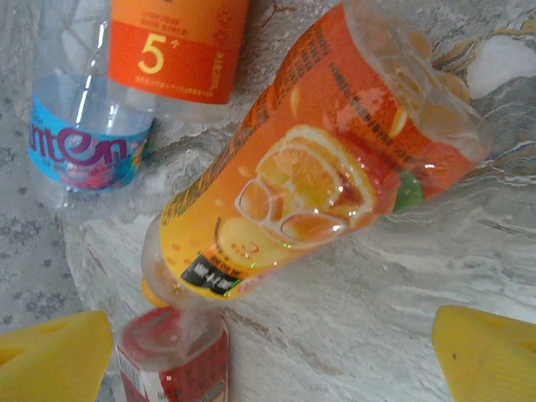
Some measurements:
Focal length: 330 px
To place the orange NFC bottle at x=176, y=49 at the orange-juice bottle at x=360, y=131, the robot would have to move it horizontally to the right in the image.
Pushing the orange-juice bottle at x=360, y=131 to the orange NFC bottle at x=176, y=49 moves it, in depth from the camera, farther
